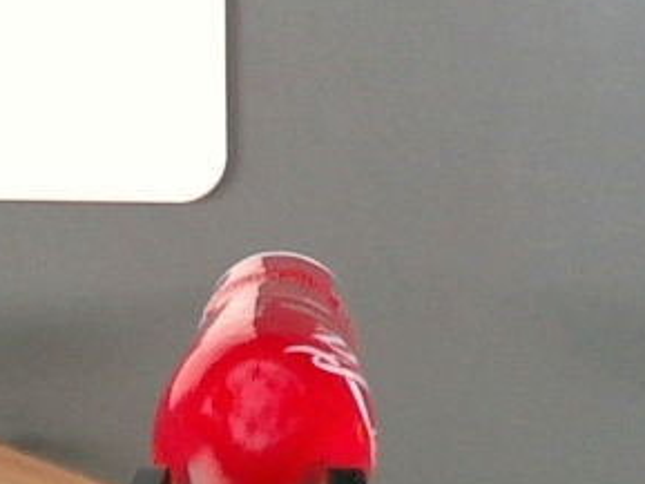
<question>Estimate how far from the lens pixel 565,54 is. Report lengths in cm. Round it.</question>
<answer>58 centimeters</answer>
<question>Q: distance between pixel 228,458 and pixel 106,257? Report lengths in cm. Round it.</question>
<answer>47 centimeters</answer>
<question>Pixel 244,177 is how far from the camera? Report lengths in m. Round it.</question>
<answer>0.60 meters</answer>
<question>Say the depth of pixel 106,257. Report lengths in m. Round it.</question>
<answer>0.62 meters</answer>
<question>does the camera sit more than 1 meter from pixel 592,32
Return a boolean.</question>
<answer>false</answer>
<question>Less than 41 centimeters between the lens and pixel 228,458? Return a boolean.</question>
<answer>true</answer>
